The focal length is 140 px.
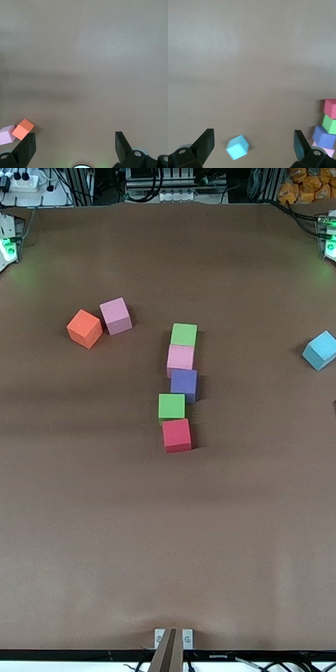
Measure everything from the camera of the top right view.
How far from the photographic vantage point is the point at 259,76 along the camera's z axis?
52.9cm

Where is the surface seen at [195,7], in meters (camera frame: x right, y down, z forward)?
(-0.199, -0.268, 0.495)

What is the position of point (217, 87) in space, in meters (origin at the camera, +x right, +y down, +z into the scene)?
(-0.136, 0.013, 0.553)

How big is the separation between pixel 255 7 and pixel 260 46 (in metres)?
0.14

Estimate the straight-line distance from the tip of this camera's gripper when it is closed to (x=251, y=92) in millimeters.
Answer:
384

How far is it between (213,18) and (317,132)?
59.4 cm

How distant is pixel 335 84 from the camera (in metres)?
0.51

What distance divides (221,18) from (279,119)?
0.45 metres

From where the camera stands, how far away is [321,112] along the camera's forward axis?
541 millimetres

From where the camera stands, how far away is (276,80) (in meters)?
0.53

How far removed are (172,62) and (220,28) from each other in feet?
0.75

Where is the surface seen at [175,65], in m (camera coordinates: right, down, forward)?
(-0.296, -0.070, 0.548)

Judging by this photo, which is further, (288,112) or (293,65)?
(288,112)

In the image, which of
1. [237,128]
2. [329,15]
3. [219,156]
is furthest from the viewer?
[219,156]

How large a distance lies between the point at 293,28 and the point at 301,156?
463 millimetres

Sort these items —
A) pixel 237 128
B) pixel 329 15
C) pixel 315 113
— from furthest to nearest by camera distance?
pixel 237 128 > pixel 315 113 > pixel 329 15

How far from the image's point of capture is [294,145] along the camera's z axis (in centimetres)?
14.2

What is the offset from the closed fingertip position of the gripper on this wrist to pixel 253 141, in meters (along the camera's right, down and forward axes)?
(0.005, 0.192, 0.432)

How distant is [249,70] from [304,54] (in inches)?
8.44

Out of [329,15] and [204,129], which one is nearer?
[329,15]

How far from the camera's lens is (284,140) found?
58.3cm

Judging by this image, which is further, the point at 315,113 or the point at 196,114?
the point at 196,114

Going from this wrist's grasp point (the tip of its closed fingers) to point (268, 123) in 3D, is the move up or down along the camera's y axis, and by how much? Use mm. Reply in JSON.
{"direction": "down", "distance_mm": 103}

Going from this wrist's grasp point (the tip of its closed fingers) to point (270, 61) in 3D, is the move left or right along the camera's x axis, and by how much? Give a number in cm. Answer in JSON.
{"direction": "right", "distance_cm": 6.9}

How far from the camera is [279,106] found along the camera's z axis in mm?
549

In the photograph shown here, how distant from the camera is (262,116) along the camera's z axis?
566 millimetres

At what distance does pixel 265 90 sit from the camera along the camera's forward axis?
0.54m
